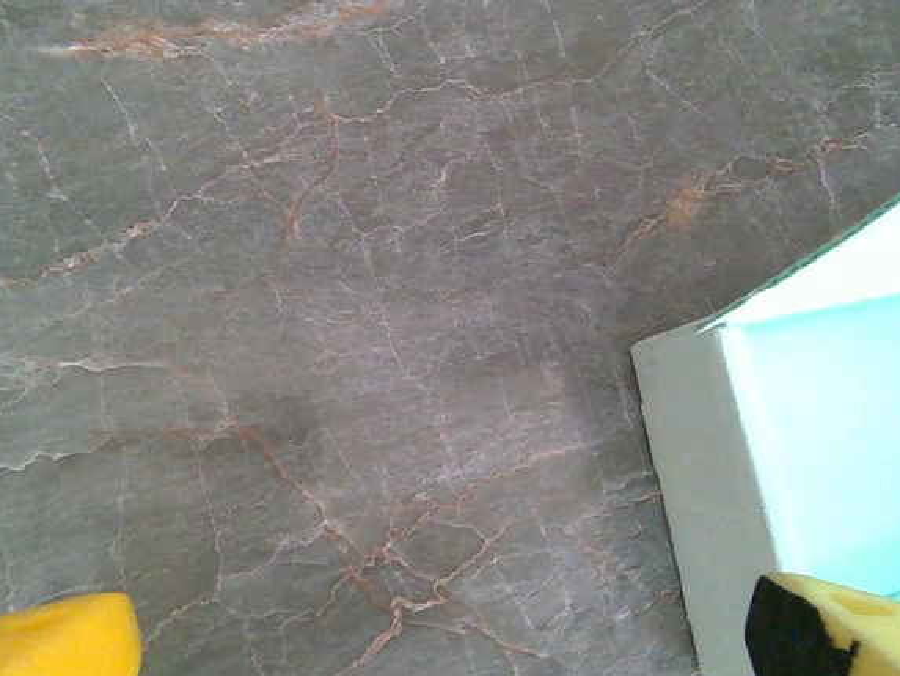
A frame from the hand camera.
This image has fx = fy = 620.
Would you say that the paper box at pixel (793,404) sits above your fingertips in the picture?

Yes.

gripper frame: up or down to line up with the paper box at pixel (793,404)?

Down.

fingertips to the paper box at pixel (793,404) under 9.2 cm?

No.

